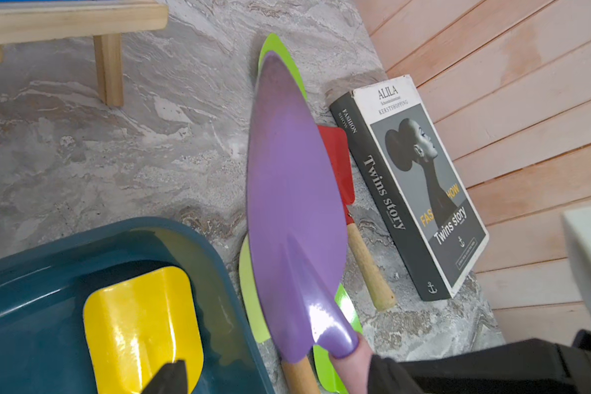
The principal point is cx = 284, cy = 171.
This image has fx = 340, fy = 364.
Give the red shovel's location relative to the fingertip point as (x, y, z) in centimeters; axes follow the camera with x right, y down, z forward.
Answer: (6.9, -10.2, 31.5)
